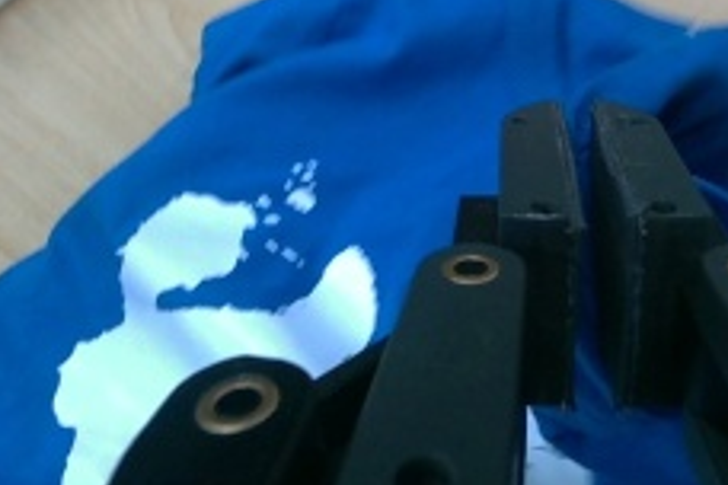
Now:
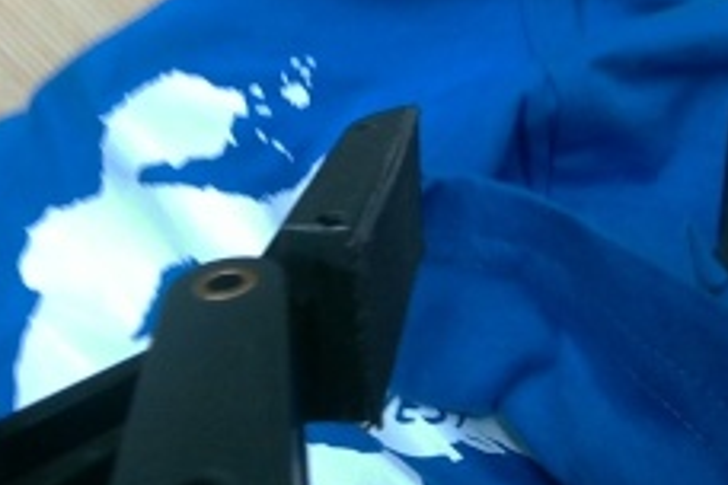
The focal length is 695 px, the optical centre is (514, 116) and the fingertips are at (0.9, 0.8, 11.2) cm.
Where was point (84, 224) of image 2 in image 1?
[110, 356]
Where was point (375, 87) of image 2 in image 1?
[377, 182]
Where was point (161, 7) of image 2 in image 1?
[165, 131]
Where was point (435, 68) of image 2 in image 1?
[432, 154]
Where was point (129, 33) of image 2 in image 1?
[136, 159]
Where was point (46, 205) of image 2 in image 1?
[76, 341]
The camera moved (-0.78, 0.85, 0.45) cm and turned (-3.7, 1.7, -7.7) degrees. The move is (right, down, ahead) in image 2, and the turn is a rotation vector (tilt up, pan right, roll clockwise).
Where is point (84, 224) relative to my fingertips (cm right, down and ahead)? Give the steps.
In image 1: (110, 356)
Lens distortion: small
Corrected for the turn = (110, 356) rotated by (3.7, -1.7, 7.7) degrees = (64, 254)
Shift in y = 254 - 224 = 30 px
Pixels from centre = 254 - 116 = 138 px
Depth = (focal length * move down - pixels from centre * move ahead) / shift = (695 * 0.85 - 138 * 0.45) / 30 = (590.75 - 62.1) / 30 = 528.65 / 30 = 17.6 cm
Right of the camera = (x - centre x) * depth / focal length = (84 - 514) * 17.6 / 695 = -10.9 cm
Down from the camera = (y - centre y) * depth / focal length = (224 - 116) * 17.6 / 695 = 2.7 cm
Offset = (right, down, depth) - fingertips = (-10.9, 2.7, 17.6) - (0.9, 0.8, 11.2) = (-11.8, 1.9, 6.4) cm
Is that point where the fingertips would close? no
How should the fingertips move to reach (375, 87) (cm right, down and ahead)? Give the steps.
In image 1: (377, 182)
Lens distortion: small
Corrected for the turn = (377, 182) rotated by (3.7, -1.7, 7.7) degrees = (351, 117)
Shift in y = 117 - 87 = 30 px
Pixels from centre = 117 - 116 = 1 px
Depth = (focal length * move down - pixels from centre * move ahead) / shift = (695 * 0.85 - 1 * 0.45) / 30 = (590.75 - 0.45) / 30 = 590.3 / 30 = 19.7 cm
Right of the camera = (x - centre x) * depth / focal length = (375 - 514) * 19.7 / 695 = -3.9 cm
Down from the camera = (y - centre y) * depth / focal length = (87 - 116) * 19.7 / 695 = -0.8 cm
Offset = (right, down, depth) - fingertips = (-3.9, -0.8, 19.7) - (0.9, 0.8, 11.2) = (-4.8, -1.6, 8.5) cm
Is that point where the fingertips would close? no
